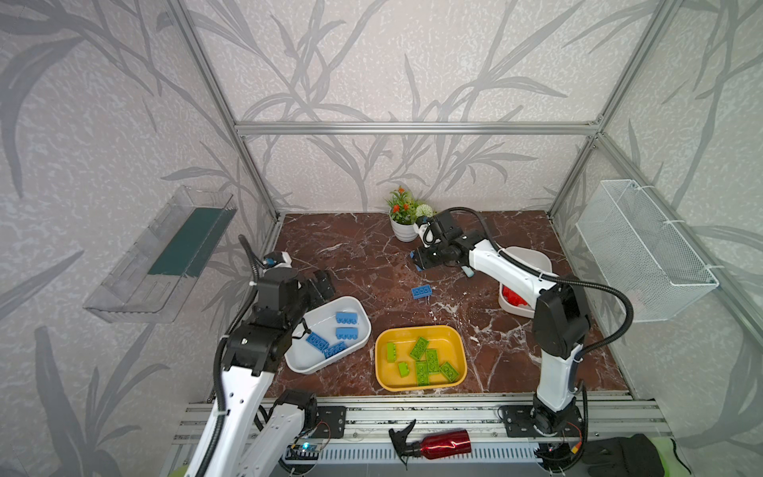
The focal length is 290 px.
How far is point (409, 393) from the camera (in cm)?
80.0
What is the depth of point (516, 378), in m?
0.822
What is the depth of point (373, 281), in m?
1.022
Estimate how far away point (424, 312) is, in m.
0.949
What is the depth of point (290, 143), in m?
1.019
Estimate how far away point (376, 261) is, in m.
1.084
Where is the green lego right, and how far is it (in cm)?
(418, 351), 84.5 cm
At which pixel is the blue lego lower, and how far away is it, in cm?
(343, 332), 91.6 cm
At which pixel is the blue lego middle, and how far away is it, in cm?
(342, 317), 90.7 cm
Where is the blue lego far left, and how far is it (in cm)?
(328, 349), 85.7 cm
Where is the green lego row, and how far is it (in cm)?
(403, 370), 80.6 cm
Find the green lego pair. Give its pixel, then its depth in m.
(431, 365), 0.821 m
